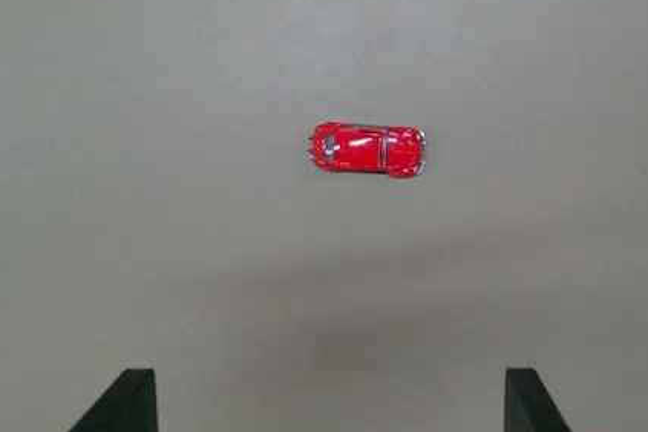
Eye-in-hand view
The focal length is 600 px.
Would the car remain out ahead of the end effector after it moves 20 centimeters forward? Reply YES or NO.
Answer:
YES
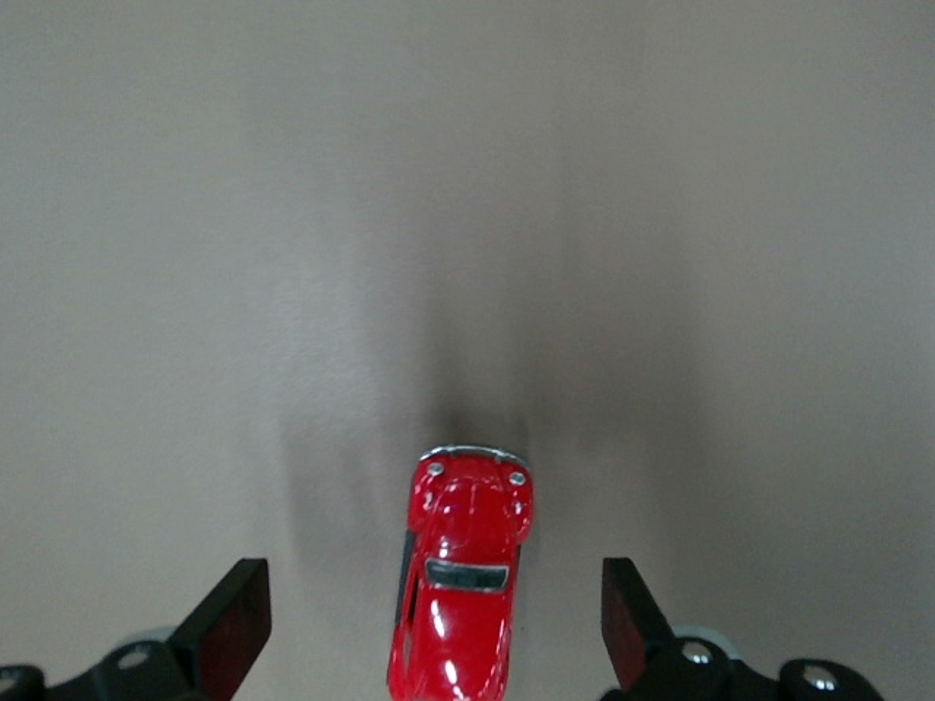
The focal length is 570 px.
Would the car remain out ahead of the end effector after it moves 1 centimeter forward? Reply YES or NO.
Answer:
YES
